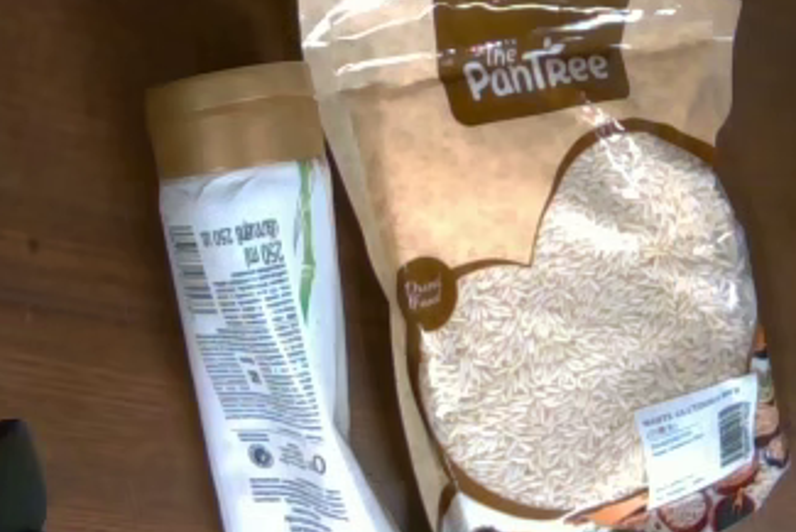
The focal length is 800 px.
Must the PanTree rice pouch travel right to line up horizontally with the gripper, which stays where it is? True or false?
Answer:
False
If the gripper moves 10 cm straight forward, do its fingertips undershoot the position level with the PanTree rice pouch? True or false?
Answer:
True
